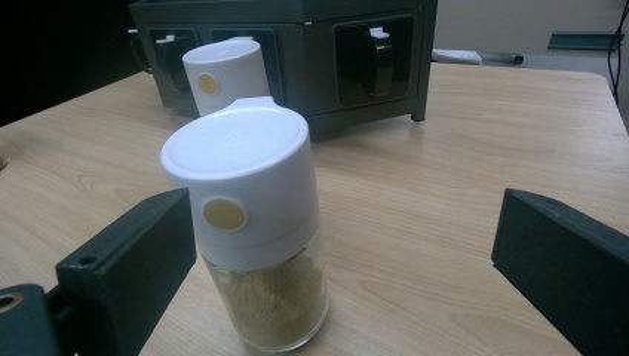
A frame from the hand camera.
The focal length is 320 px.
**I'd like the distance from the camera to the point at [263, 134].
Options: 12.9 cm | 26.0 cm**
12.9 cm

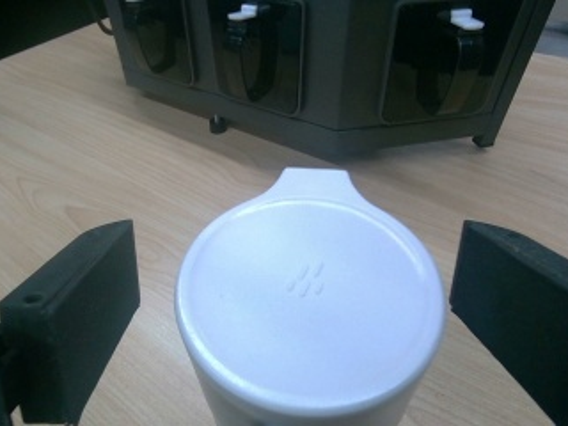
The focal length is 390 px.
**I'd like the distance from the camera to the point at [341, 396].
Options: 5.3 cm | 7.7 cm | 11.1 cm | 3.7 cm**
7.7 cm

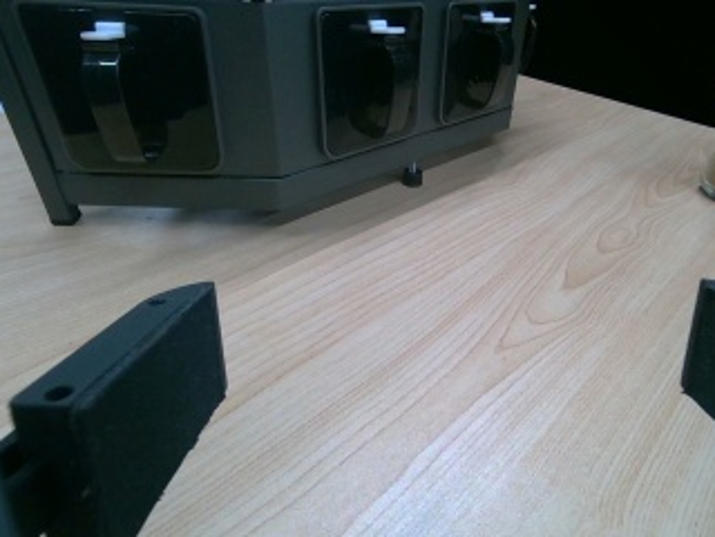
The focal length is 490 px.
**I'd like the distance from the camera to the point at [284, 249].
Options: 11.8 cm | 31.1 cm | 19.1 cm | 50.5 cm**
31.1 cm

